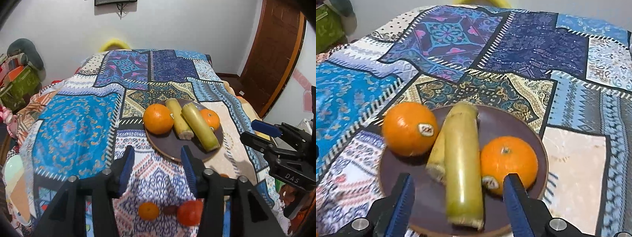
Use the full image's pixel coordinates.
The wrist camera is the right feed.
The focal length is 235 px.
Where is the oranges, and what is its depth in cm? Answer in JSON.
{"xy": [409, 128], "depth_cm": 25.6}
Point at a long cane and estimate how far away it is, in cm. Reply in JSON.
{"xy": [462, 164], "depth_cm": 21.4}
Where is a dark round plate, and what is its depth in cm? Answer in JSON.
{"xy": [422, 206], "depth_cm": 23.7}
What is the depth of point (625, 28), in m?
1.033
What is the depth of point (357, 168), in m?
0.281
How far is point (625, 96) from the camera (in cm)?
34.3
